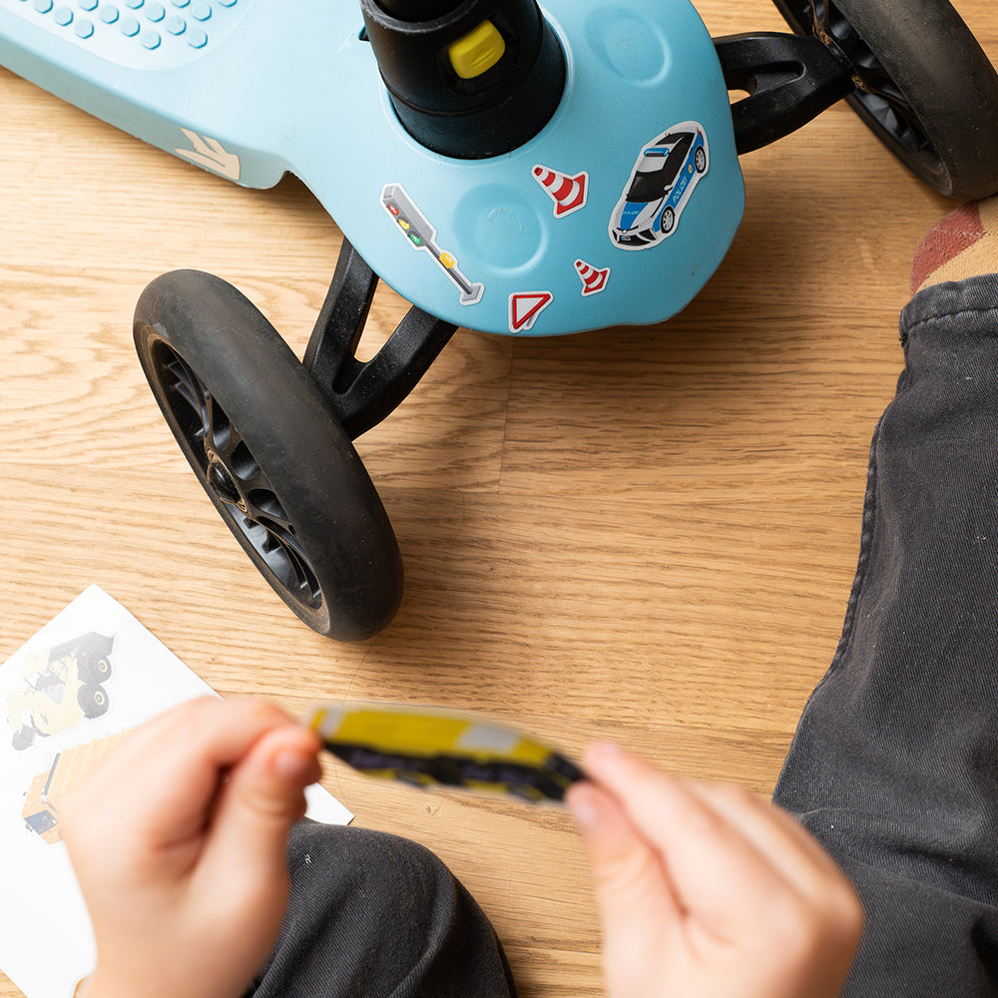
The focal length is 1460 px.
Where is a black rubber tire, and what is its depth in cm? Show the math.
Position in the image: (268, 453)
Endpoints: (161, 276), (376, 633)
Apparent size = sqrt((376 - 161)^2 + (633 - 276)^2) = 417 px
Physical size ≈ 12.8 cm
Distance from the camera = focal length * physical size / apparent size = 1460 * 12.8 / 417 = 44.8 cm
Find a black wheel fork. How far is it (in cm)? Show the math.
Position in the image: (386, 366)
Endpoints: (344, 239), (376, 424)
Apparent size = sqrt((376 - 344)^2 + (424 - 239)^2) = 188 px
Physical size ≈ 6.2 cm
Distance from the camera = focal length * physical size / apparent size = 1460 * 6.2 / 188 = 48.1 cm
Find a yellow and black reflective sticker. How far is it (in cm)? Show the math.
Position in the image: (442, 748)
Endpoints: (304, 721), (582, 778)
Apparent size = sqrt((582 - 304)^2 + (778 - 721)^2) = 284 px
Physical size ≈ 6.3 cm
Distance from the camera = focal length * physical size / apparent size = 1460 * 6.3 / 284 = 32.4 cm
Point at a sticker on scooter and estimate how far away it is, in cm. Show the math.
Position in the image: (660, 187)
Endpoints: (623, 249), (697, 124)
Apparent size = sqrt((697 - 623)^2 + (249 - 124)^2) = 145 px
Physical size ≈ 4.5 cm
Distance from the camera = focal length * physical size / apparent size = 1460 * 4.5 / 145 = 45.3 cm
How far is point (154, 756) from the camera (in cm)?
32.7
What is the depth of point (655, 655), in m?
0.52
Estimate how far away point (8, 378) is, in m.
0.56
